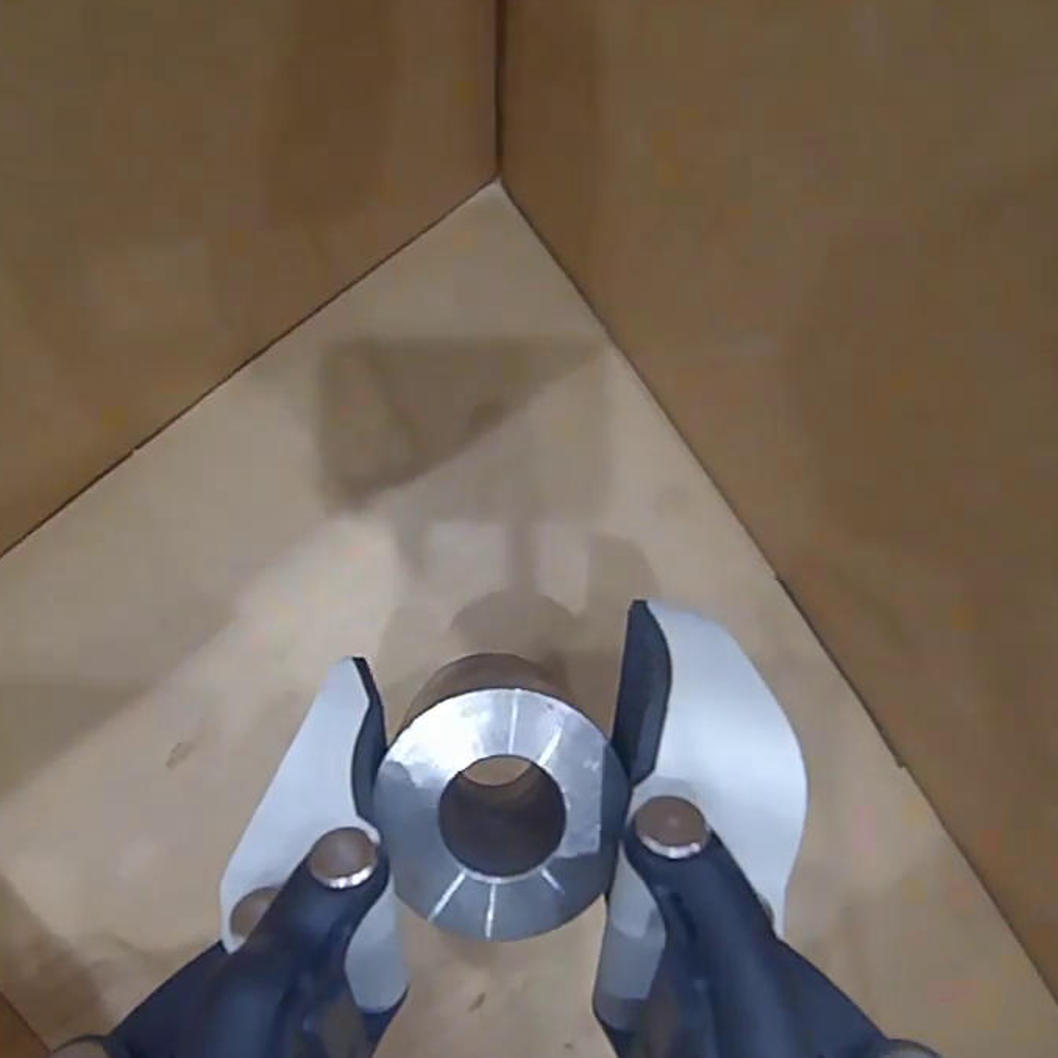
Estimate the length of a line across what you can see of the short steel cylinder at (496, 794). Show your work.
Physical size: about 3.8 cm
Endpoints: (464, 692), (541, 933)
Apparent size = sqrt((541 - 464)^2 + (933 - 692)^2) = 253 px
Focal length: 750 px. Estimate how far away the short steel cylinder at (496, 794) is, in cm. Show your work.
Depth = focal length * physical size / apparent size = 750 * 3.8 / 253 = 11.3 cm
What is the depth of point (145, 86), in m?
0.090
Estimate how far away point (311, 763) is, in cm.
10.5
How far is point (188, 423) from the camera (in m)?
0.175
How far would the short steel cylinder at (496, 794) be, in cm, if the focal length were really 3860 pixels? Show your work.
Depth = focal length * physical size / apparent size = 3860 * 3.8 / 253 = 58.0 cm
